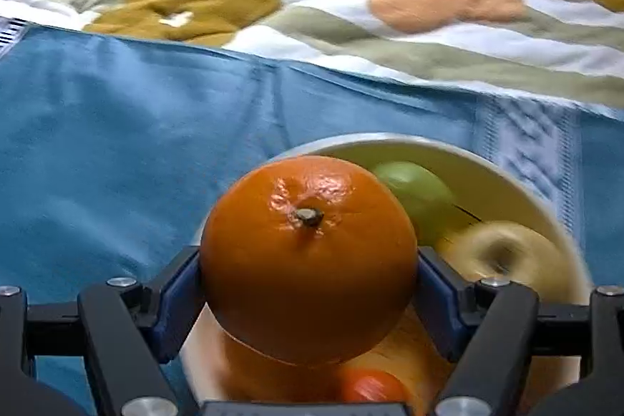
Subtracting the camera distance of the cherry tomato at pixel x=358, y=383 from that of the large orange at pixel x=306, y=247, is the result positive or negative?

negative

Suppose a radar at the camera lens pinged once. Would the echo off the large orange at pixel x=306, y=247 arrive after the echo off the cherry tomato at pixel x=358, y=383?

no

